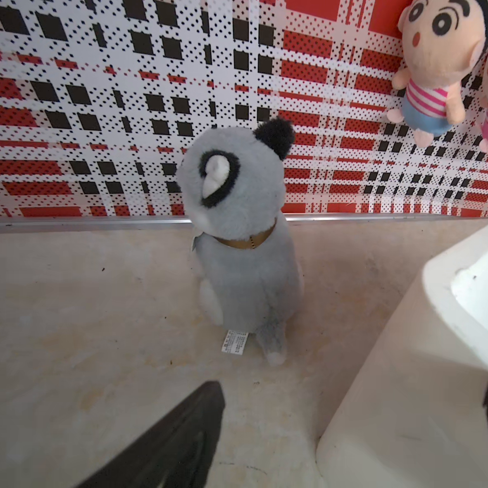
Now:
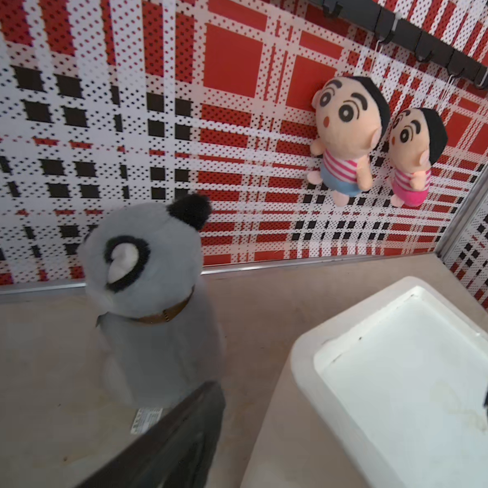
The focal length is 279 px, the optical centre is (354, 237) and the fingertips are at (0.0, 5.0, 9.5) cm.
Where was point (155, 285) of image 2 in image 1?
[243, 206]
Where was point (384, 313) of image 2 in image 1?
out of view
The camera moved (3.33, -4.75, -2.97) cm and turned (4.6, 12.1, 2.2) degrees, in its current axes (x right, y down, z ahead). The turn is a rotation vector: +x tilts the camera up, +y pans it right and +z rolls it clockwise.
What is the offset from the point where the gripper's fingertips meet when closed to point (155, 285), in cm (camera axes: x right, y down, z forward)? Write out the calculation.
In image 1: (243, 206)
Lens distortion: small, but non-square pixels can throw off triangulation
Depth by eye ≈ 27.6 cm
Right of the camera ≈ -19.7 cm
Down from the camera ≈ 4.5 cm
Offset = (right, down, depth) - fingertips = (-19.7, 4.5, 27.6) - (0.0, 5.0, 9.5) = (-19.7, -0.5, 18.1) cm
Would the fingertips close on that exact spot? no
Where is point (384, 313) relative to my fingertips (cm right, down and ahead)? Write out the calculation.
In image 1: out of view, so can't triangulate
Depth by eye ≈ 25.1 cm
Right of the camera ≈ 2.8 cm
Down from the camera ≈ 6.4 cm
Offset = (right, down, depth) - fingertips = (2.8, 6.4, 25.1) - (0.0, 5.0, 9.5) = (2.8, 1.4, 15.6) cm
Would the fingertips close on that exact spot? no
